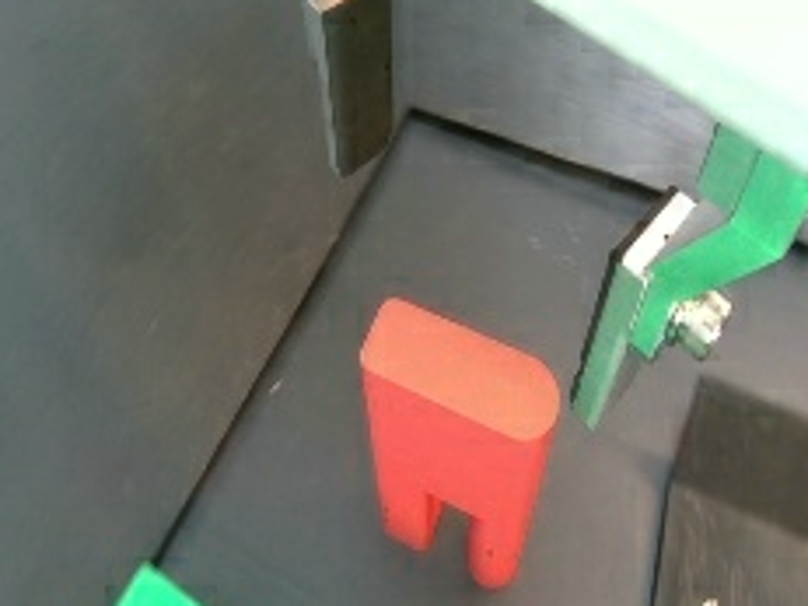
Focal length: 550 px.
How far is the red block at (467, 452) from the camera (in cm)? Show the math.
Physical size ≈ 5.9 cm
Edges: (370, 411), (537, 483)
Apparent size = sqrt((537 - 370)^2 + (483 - 411)^2) = 182 px
Depth = focal length * physical size / apparent size = 550 * 5.9 / 182 = 17.8 cm
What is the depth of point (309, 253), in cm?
31.2
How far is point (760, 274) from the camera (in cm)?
32.4
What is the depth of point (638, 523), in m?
0.257
